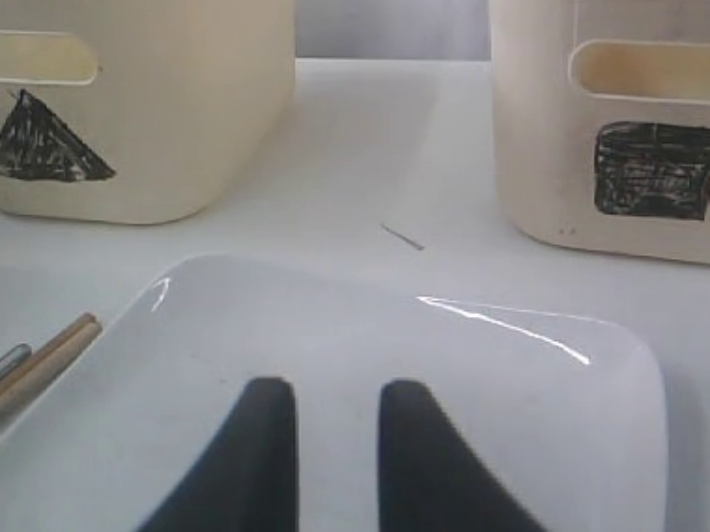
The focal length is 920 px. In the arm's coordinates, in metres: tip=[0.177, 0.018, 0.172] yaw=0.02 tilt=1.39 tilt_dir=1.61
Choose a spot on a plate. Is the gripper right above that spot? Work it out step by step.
Plate: at (292, 327)
Going straight down, the gripper lands: below the image
Gap right in the image ≈ -0.032 m
Gap up in the image ≈ 0.271 m
Image right, in the arm's axes = (cos(yaw), sin(yaw)) = (cos(0.02), sin(0.02)) = (1.000, 0.020)
Image up, in the arm's axes = (-sin(yaw), cos(yaw)) = (-0.020, 1.000)
Move = gap right × image right + gap up × image up = -0.032 × (1.000, 0.020) + 0.271 × (-0.020, 1.000) = (-0.037, 0.270) m
New position = tip + move = (0.177, 0.018) + (-0.037, 0.270) = (0.140, 0.288) m
Distance to move = √((-0.037)² + 0.270²) = 0.273 m
Lined up (within 0.02 m)? 0.273 ≥ 0.02, so no
